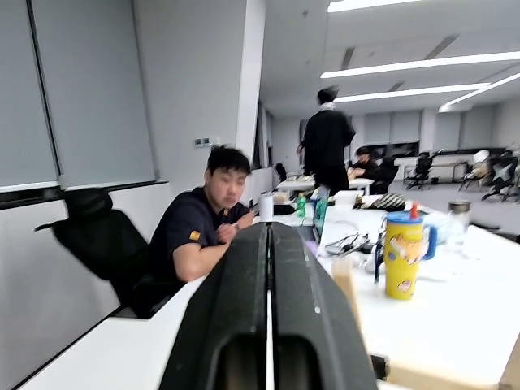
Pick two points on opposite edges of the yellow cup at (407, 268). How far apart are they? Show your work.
Real span ≈ 20.3 cm
Edges: (405, 299), (412, 218)
Span in pixels = √((412 - 405)² + (299 - 218)²) = 81 px
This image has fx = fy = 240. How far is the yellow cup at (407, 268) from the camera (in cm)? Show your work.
Depth = focal length × real span / span in pixels = 240 × 20.3 / 81 = 60.1 cm
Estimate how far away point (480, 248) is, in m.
0.906
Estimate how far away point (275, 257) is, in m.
0.071
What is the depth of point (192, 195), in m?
1.046
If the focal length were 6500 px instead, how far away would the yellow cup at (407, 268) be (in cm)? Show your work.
Depth = focal length × real span / span in pixels = 6500 × 20.3 / 81 = 1629.0 cm
